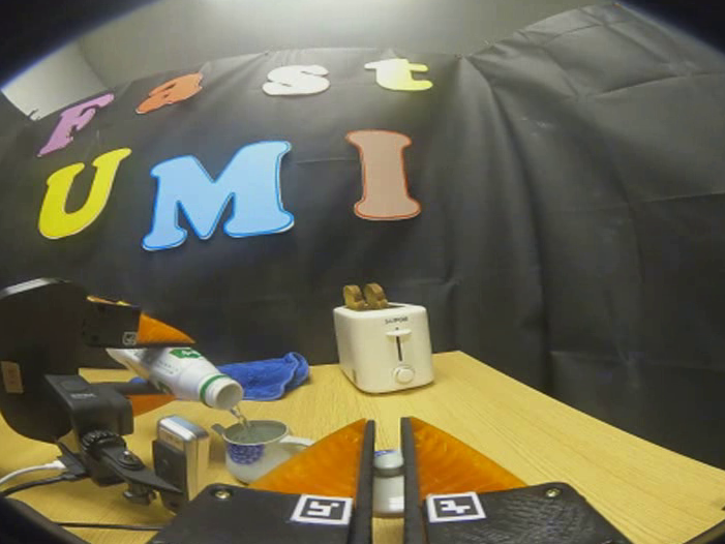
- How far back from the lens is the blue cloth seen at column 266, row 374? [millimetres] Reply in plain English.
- In this image, the depth of the blue cloth seen at column 266, row 374 is roughly 530mm.
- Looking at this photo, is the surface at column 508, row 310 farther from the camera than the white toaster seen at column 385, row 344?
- Yes
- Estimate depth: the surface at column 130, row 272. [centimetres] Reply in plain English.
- In this image, the depth of the surface at column 130, row 272 is roughly 63.7cm.
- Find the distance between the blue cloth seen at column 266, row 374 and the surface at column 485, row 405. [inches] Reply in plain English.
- Measured in 3D, the distance from the blue cloth seen at column 266, row 374 to the surface at column 485, row 405 is 14.5in.
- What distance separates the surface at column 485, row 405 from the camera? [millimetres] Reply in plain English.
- The surface at column 485, row 405 appears at a camera distance of 362mm.
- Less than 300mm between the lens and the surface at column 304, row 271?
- No
